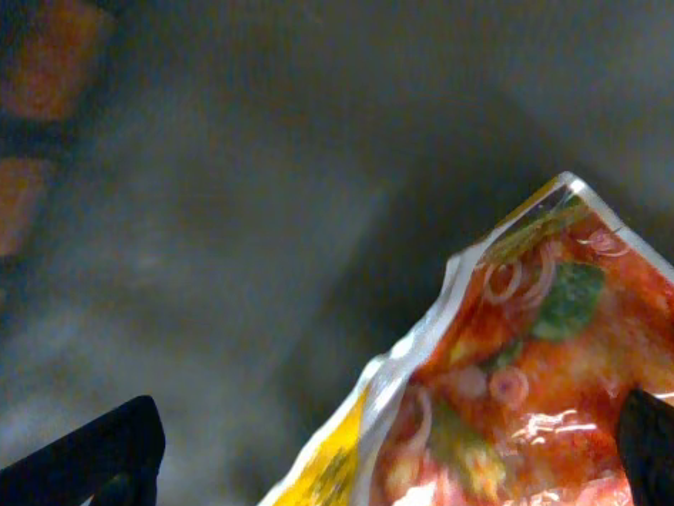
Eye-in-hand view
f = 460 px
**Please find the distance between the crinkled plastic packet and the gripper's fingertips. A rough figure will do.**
About 24 mm.

